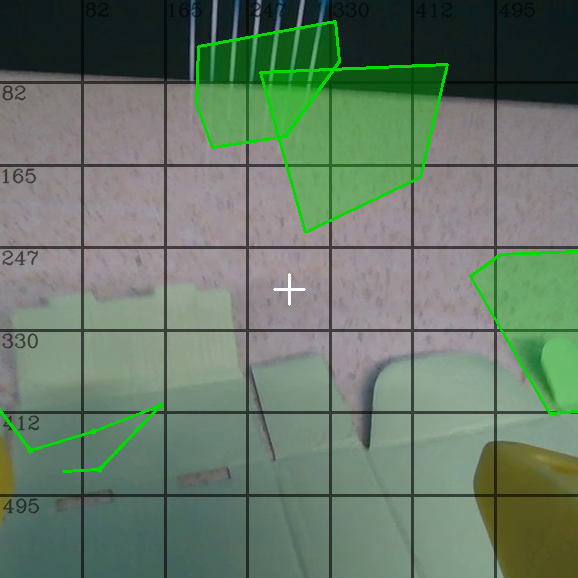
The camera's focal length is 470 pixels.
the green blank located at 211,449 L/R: Left
